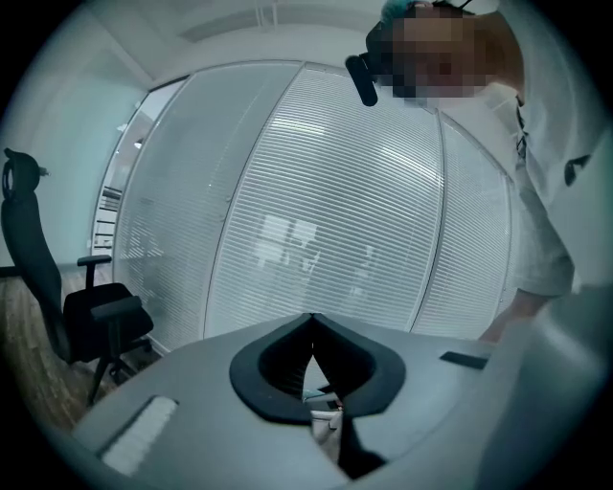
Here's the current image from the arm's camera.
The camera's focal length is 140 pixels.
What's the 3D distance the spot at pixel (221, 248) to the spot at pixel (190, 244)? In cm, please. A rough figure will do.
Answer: Estimated: 20 cm.
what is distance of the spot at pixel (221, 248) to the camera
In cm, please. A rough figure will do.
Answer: About 65 cm.
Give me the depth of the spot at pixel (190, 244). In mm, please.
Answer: Close to 642 mm.
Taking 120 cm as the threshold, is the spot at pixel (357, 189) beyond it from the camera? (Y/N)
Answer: N.
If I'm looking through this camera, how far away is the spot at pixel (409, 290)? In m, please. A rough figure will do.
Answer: I'd estimate 0.65 m.
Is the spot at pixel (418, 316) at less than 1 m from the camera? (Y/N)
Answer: Y.
